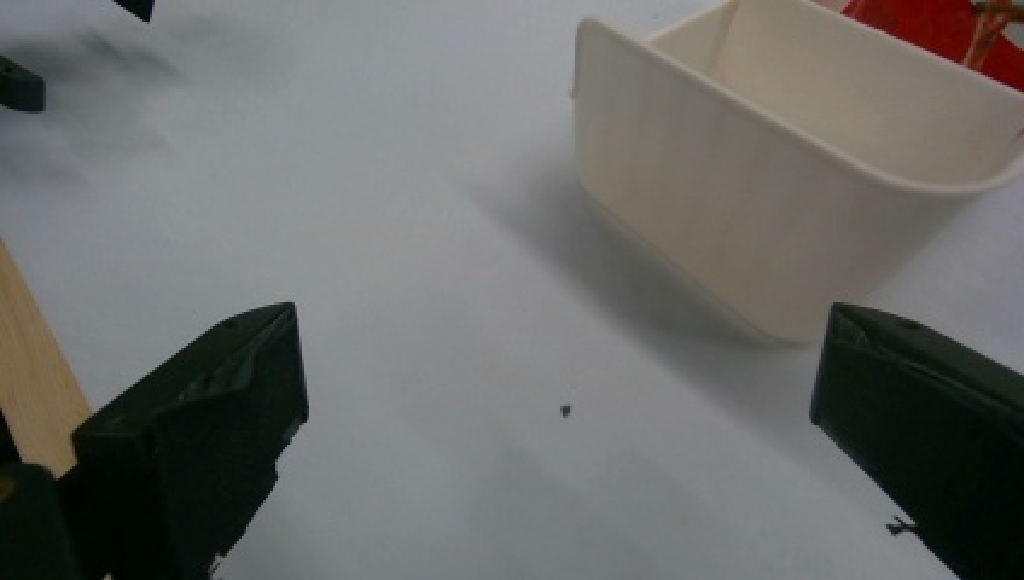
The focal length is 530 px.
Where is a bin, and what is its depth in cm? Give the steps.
Position in the image: (774, 182)
Edges: (576, 74), (936, 232)
Size in the image = √((936 - 576)² + (232 - 74)²) = 393 px
Physical size ≈ 12.3 cm
Distance = focal length · physical size / size in the image = 530 · 12.3 / 393 = 16.6 cm
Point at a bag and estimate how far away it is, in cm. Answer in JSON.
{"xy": [928, 30], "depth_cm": 22.7}
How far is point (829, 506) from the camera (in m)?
0.174
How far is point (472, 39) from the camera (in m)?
0.337
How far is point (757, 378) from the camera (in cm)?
20.0
